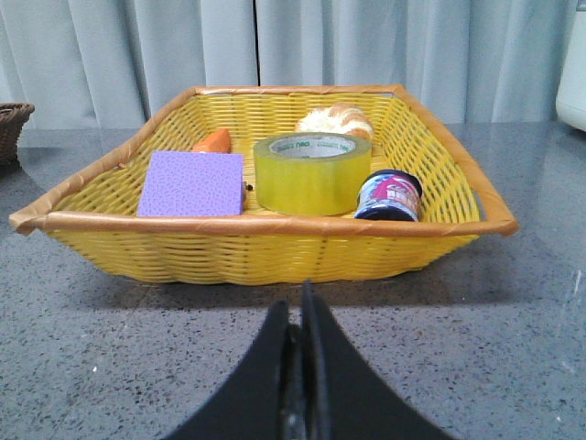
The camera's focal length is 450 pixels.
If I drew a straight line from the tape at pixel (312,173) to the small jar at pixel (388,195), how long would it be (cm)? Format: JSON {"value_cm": 8.6}
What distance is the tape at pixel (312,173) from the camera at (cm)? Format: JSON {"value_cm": 37.6}
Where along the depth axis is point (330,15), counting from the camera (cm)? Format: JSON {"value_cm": 69.4}
